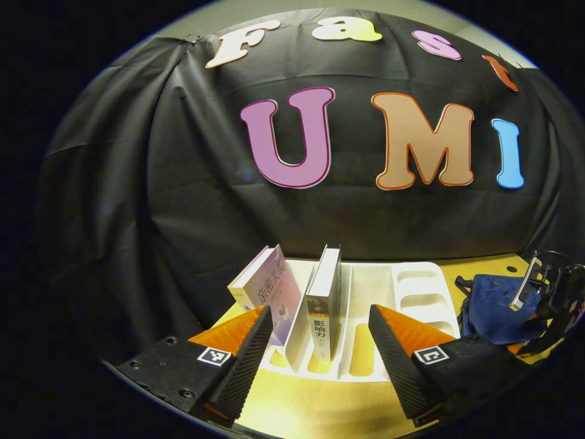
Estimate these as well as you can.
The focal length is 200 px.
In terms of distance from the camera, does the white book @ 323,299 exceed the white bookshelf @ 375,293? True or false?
false
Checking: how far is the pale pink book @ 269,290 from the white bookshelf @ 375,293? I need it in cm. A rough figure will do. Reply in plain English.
The vector from the pale pink book @ 269,290 to the white bookshelf @ 375,293 has a length of 22cm.
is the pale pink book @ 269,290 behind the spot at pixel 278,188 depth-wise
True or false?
false
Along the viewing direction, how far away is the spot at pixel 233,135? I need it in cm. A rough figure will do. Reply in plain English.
The z-distance from the camera to the spot at pixel 233,135 is 52cm.
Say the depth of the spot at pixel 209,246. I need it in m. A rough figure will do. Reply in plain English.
Looking through the camera, the spot at pixel 209,246 is about 0.65m away.
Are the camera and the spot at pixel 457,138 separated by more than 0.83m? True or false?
false
